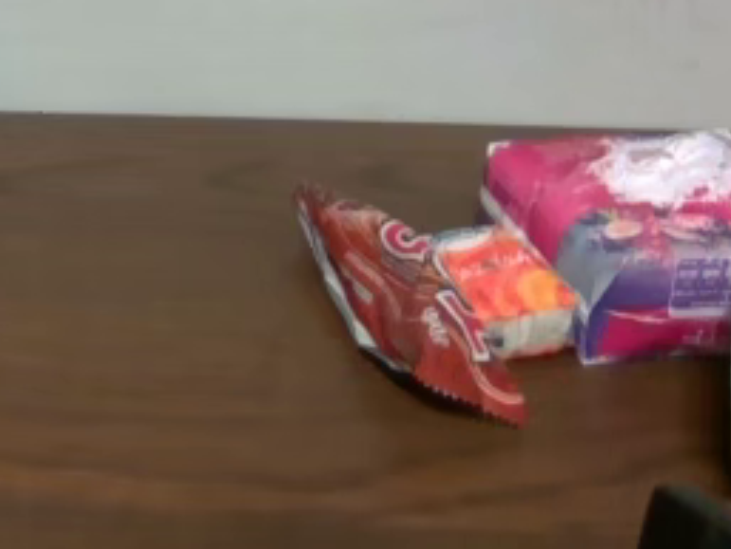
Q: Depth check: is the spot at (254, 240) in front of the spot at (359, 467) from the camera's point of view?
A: No.
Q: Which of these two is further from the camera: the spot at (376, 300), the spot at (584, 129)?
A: spot at (584, 129)
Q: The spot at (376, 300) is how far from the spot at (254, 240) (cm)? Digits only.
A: 10.4
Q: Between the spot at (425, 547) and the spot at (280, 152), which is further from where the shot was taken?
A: spot at (280, 152)
